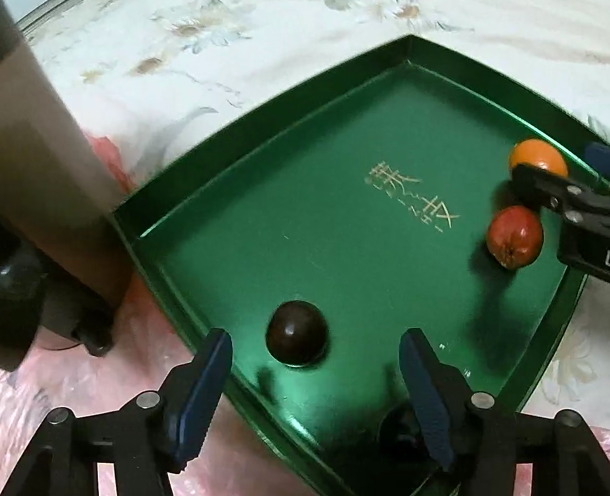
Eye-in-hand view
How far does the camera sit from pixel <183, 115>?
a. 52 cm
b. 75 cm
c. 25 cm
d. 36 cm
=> c
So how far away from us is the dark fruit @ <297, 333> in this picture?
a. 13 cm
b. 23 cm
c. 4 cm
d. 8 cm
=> a
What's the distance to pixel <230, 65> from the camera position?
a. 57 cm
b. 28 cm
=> b
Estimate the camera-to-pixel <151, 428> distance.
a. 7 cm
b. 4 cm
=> a
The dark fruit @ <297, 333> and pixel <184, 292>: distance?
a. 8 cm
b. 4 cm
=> a
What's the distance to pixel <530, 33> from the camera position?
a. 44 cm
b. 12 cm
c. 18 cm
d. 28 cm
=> d
